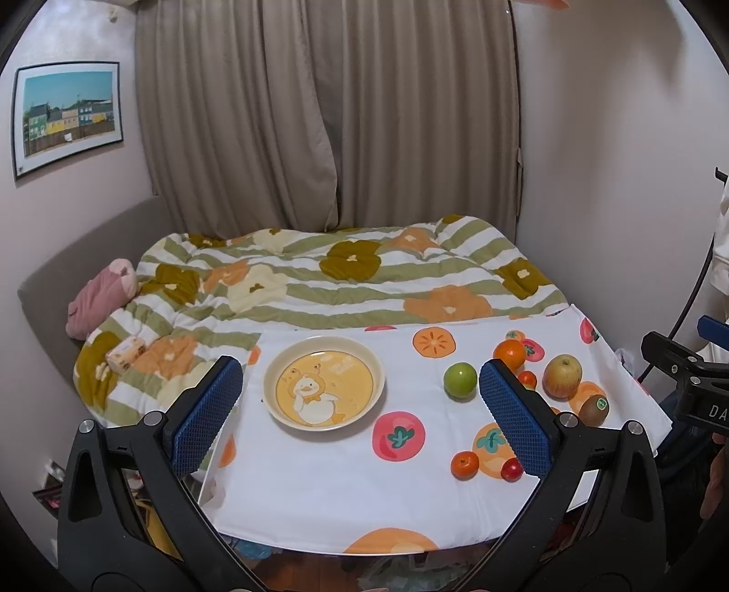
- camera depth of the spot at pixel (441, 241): 130.4 centimetres
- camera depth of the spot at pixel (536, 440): 6.1 centimetres
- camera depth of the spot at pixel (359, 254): 114.2 centimetres
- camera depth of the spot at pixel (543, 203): 115.7 centimetres
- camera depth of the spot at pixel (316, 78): 112.4 centimetres
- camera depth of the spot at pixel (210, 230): 149.0 centimetres
